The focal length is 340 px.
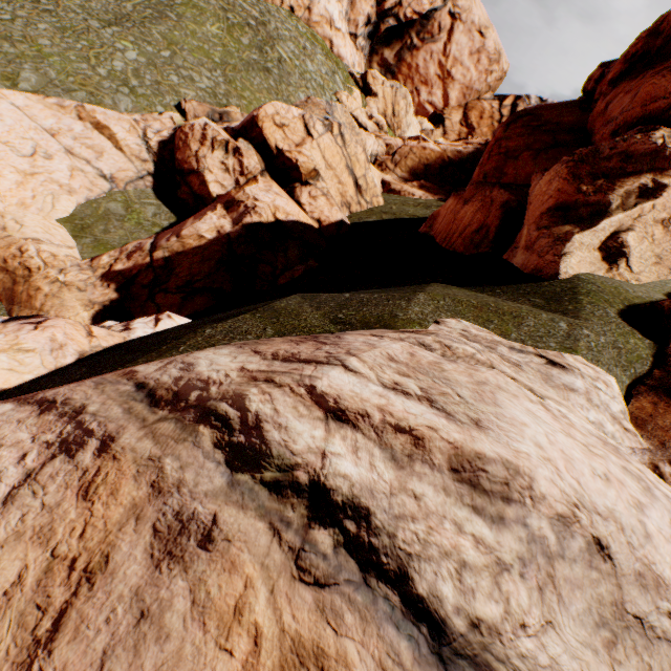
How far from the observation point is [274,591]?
1290 mm

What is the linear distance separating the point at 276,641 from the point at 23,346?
6295mm

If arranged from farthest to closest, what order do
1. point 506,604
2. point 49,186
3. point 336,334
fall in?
1. point 49,186
2. point 336,334
3. point 506,604

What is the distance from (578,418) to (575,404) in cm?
92

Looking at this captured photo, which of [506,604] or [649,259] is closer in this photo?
[506,604]

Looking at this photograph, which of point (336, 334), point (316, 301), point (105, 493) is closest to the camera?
point (105, 493)

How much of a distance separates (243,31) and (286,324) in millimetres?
41188

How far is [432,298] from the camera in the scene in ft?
17.8

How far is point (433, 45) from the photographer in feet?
167

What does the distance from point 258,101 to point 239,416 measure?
36003 mm

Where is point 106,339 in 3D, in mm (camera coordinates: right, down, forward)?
(-4465, 72, 6539)

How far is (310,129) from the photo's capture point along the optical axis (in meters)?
22.2

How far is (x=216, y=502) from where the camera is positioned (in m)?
1.61

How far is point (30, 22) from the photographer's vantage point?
22750mm

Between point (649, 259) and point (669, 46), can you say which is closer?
point (649, 259)

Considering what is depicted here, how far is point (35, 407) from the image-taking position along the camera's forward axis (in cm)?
225

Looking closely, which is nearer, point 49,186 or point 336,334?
point 336,334

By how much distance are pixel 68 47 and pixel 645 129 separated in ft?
108

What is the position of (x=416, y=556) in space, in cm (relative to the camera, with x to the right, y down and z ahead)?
(35, 94, 143)

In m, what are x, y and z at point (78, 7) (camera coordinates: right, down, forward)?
(-19.49, -24.81, 25.41)

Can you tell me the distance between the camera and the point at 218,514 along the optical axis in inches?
60.9

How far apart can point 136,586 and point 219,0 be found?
1860 inches

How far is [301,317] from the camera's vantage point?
5.29m
